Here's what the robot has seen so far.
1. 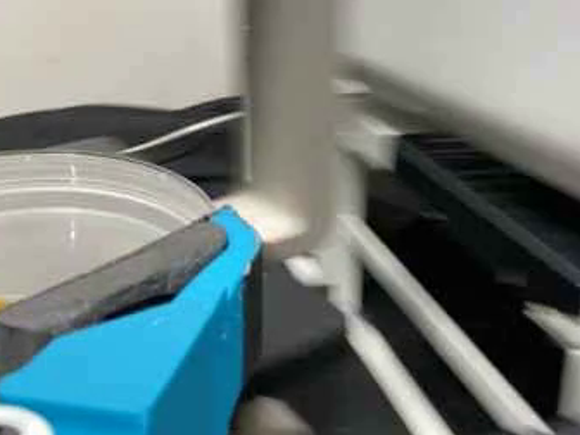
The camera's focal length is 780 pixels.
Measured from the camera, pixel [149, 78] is 0.86 m away.
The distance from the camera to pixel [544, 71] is 0.31 m.
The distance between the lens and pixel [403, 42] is 0.40 m.
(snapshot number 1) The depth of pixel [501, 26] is 0.33 m.
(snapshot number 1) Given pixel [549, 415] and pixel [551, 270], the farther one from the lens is pixel [549, 415].
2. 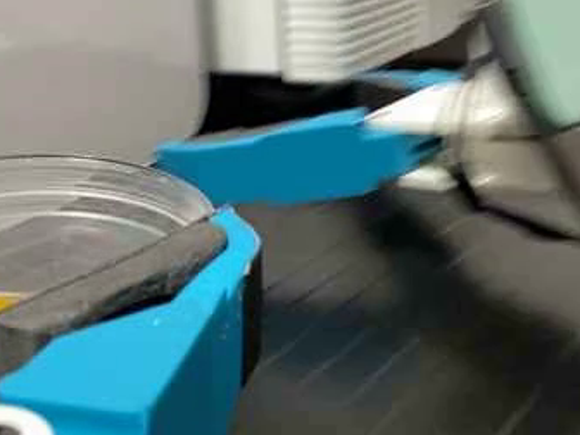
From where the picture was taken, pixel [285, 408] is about 0.27 m away.
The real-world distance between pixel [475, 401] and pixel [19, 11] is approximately 0.25 m.
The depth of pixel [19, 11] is 0.35 m.
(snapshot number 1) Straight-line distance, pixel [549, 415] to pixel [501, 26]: 0.18 m.
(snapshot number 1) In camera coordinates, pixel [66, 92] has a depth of 0.84 m.
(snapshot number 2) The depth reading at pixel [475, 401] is 0.27 m.
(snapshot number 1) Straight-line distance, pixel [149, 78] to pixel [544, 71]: 0.61 m.
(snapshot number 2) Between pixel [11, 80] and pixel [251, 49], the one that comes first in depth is pixel [11, 80].
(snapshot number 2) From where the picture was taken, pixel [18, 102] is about 0.36 m away.
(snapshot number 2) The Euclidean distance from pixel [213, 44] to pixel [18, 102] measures 0.14 m.
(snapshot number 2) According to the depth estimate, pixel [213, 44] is 0.46 m from the camera.
